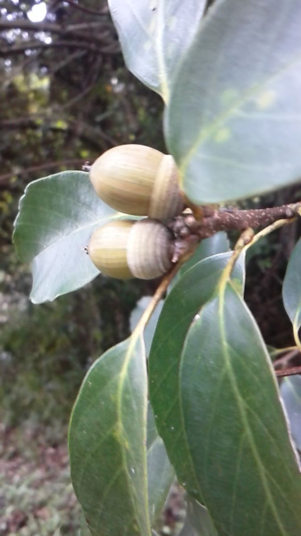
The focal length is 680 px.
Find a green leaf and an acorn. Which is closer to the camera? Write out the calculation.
Green leaf: at (170, 355), depth ~ 15.6 cm
Acorn: at (138, 182), depth ~ 13.4 cm
Compare the depths: 13.4 < 15.6
Answer: acorn
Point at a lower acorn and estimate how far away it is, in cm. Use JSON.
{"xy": [132, 249], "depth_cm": 13.6}
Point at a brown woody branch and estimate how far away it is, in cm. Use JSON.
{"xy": [229, 220], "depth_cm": 14.6}
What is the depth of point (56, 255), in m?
0.184
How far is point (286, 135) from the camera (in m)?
0.103
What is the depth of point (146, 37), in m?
0.158
